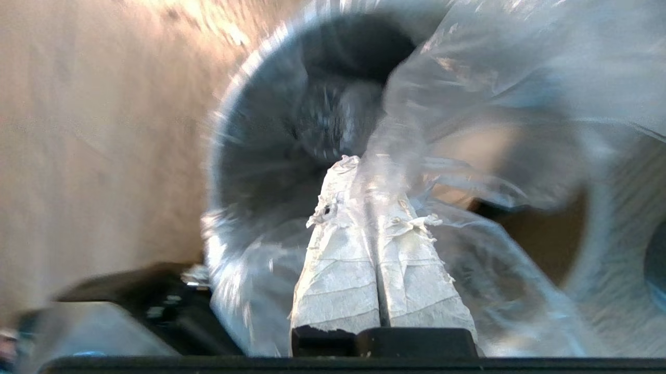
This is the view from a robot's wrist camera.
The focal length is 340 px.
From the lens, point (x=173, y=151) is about 58.5 centimeters away.
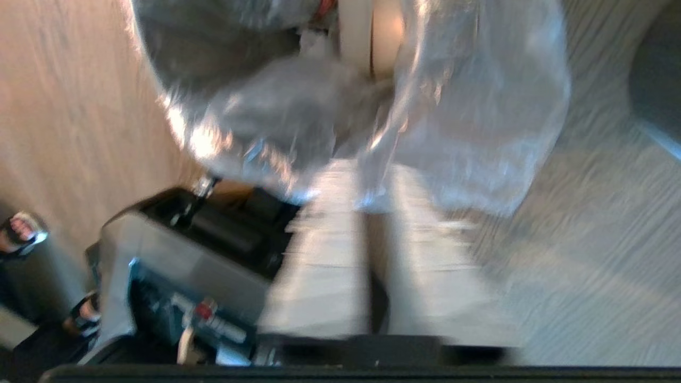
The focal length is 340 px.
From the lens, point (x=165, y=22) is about 23.8 centimeters away.
